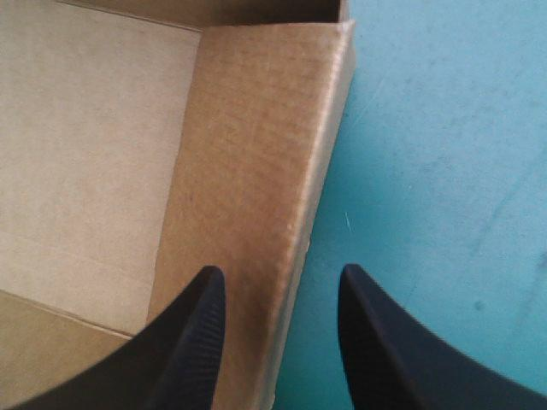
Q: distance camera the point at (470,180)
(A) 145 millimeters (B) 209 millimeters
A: (B) 209 millimeters
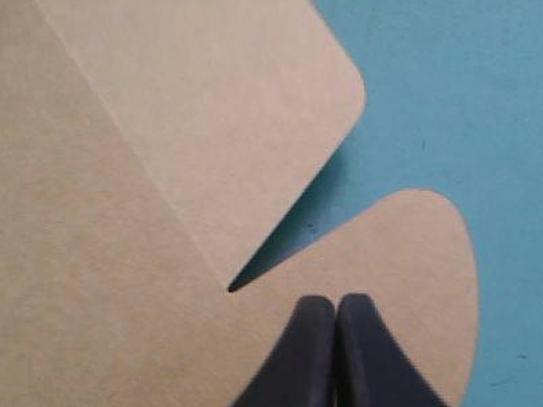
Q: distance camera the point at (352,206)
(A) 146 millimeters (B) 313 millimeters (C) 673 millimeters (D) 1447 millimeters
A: (B) 313 millimeters
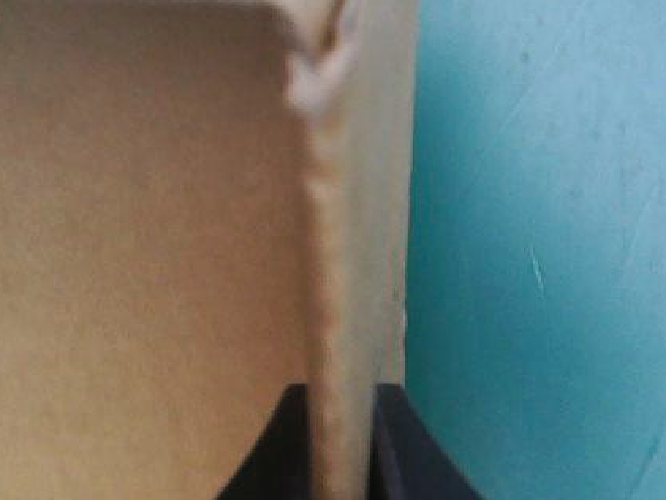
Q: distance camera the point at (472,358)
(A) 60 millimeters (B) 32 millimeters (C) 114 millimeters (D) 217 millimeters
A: (D) 217 millimeters
